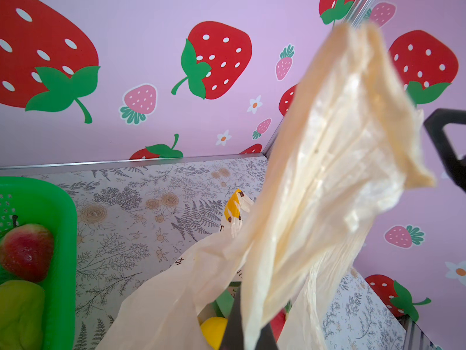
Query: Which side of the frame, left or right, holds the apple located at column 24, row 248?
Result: Left.
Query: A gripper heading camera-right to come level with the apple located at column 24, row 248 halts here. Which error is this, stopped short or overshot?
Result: Overshot.
